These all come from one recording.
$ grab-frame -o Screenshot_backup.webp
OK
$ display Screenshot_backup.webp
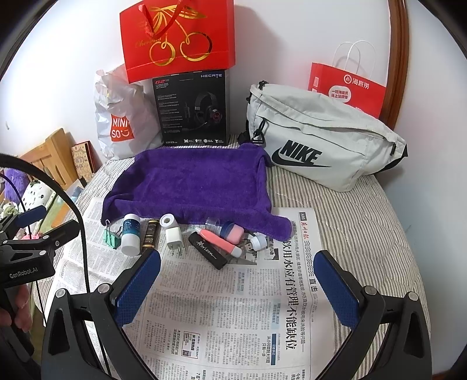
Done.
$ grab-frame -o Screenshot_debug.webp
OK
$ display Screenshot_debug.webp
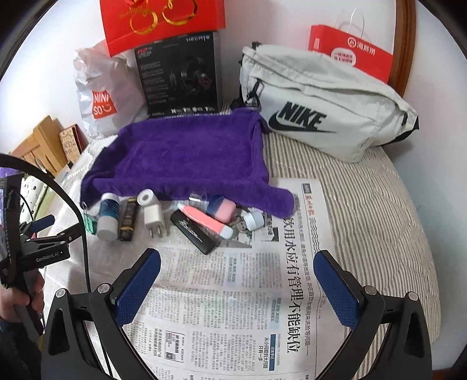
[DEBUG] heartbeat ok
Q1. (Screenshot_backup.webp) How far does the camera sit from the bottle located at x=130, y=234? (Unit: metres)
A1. 0.270m.

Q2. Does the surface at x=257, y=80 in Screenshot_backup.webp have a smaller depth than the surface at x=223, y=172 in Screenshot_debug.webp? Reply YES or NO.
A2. NO.

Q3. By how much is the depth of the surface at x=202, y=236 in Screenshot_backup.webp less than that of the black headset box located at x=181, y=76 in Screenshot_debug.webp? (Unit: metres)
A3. 0.064m.

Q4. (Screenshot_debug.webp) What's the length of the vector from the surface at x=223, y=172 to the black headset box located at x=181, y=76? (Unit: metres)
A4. 0.293m.

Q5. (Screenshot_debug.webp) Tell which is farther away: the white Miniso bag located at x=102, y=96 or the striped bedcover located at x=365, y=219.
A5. The white Miniso bag.

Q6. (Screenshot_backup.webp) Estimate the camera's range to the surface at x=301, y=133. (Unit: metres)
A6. 0.367m.

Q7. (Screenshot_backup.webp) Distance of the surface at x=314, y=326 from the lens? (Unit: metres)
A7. 0.191m.

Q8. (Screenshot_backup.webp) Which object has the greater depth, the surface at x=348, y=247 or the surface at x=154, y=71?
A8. The surface at x=154, y=71.

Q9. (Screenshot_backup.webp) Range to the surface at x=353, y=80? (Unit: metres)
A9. 0.333m.

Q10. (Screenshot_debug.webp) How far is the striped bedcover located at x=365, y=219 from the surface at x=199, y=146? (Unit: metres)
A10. 0.341m.

